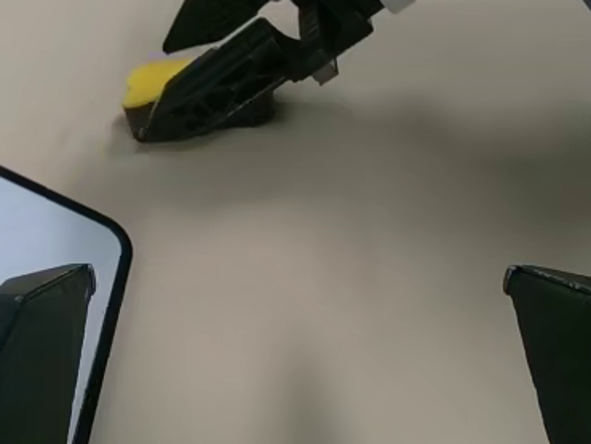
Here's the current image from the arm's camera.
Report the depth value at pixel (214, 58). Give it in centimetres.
About 26.0 centimetres
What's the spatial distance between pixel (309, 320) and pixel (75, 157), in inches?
About 5.5 inches
